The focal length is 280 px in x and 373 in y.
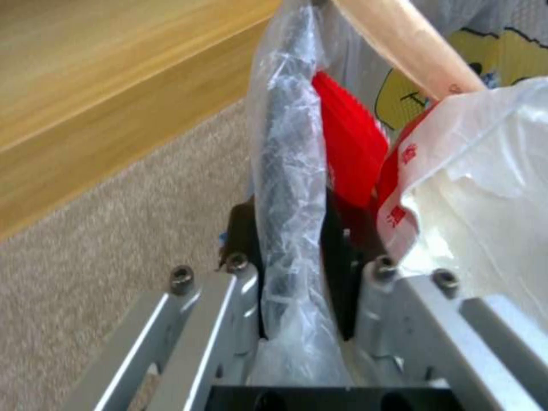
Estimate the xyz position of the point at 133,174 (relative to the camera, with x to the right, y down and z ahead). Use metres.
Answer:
(-0.196, -0.033, 0.387)

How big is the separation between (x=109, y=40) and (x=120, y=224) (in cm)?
17.5

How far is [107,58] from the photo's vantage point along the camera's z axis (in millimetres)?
337

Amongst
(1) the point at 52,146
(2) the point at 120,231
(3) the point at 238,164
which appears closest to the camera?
(1) the point at 52,146

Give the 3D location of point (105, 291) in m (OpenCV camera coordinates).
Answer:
(-0.199, 0.074, 0.326)

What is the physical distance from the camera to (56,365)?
293 millimetres

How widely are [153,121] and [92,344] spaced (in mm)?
215

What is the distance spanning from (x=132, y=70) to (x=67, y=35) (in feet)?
0.32

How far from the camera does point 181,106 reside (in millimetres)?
389

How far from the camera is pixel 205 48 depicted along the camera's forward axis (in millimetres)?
361

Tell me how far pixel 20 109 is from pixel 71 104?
0.05 m

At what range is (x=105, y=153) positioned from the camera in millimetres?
355

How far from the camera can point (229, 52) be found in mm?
387

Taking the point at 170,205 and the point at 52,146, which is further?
the point at 170,205

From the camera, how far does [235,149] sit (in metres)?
0.42

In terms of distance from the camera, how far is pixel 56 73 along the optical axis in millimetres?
321
